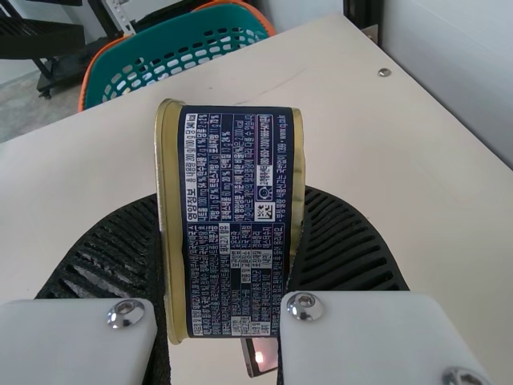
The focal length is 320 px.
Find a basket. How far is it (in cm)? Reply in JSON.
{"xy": [195, 38], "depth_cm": 73.3}
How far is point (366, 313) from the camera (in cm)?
6.1
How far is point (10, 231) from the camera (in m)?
0.386
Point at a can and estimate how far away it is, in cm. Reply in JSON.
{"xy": [230, 162], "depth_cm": 9.6}
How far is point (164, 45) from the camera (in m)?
0.730
